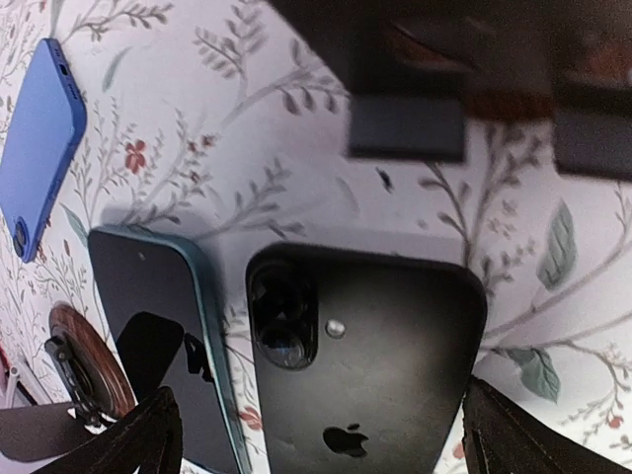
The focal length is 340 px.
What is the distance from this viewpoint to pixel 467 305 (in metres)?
0.082

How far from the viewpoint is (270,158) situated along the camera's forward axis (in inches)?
3.74

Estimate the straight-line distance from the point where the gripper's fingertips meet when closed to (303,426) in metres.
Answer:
0.033

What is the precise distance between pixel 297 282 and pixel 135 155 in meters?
0.080

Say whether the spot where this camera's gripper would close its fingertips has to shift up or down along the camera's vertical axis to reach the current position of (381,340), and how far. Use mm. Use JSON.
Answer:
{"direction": "up", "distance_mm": 22}

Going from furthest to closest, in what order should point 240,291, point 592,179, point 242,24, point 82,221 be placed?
point 82,221
point 240,291
point 242,24
point 592,179

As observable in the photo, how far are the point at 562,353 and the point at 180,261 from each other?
4.92 inches

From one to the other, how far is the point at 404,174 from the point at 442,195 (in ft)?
0.037

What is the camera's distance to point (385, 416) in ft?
0.331

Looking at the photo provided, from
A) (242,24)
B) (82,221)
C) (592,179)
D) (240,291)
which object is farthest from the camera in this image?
(82,221)

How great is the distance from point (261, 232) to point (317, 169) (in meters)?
0.027

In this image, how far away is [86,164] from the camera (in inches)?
5.06

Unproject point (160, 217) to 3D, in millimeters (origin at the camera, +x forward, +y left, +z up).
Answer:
(118, 59, 6)

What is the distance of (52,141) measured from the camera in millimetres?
125

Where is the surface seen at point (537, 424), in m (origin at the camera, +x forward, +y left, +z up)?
(0.061, -0.053, -0.046)

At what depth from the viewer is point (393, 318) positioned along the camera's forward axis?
0.090m

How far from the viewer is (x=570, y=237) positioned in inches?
2.79

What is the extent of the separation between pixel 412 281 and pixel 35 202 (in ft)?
0.665

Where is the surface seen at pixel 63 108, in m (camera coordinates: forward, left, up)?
(0.116, 0.116, 0.058)

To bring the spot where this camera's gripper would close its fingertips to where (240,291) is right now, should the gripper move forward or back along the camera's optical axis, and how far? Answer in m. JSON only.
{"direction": "forward", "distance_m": 0.020}

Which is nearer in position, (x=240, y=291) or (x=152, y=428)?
(x=152, y=428)

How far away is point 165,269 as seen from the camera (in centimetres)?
11.0

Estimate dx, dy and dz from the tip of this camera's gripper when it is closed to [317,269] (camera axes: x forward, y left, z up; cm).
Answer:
(0.0, 0.1, 4.3)

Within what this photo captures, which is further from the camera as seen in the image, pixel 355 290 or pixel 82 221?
pixel 82 221

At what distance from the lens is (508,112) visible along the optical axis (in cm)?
6.8

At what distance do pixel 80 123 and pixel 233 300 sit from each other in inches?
4.14

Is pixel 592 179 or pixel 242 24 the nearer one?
pixel 592 179
